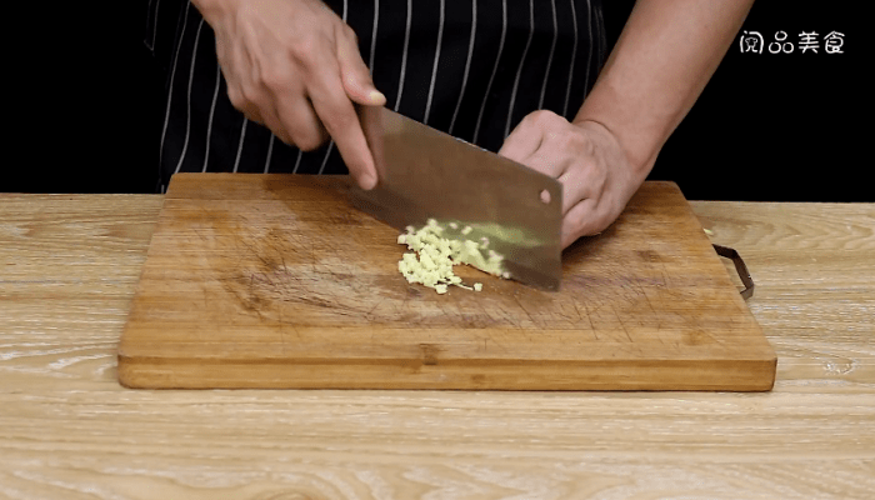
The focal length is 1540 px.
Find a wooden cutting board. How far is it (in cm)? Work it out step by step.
Pixel: (399, 334)
Edge pixels: (139, 284), (759, 329)
Size in pixels = √((759 − 139)² + (329 − 284)²) = 622 px
True size ≈ 48.3 cm
Distance = focal length × true size ÷ size in pixels = 1540 × 48.3 ÷ 622 = 119.6 cm
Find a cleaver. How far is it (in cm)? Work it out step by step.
Pixel: (463, 194)
Edge pixels: (363, 129), (560, 249)
Size in pixels = √((560 − 363)² + (249 − 129)²) = 231 px
True size ≈ 19.3 cm
Distance = focal length × true size ÷ size in pixels = 1540 × 19.3 ÷ 231 = 128.7 cm
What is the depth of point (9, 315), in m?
1.210
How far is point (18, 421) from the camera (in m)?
1.090
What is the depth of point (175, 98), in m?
1.550
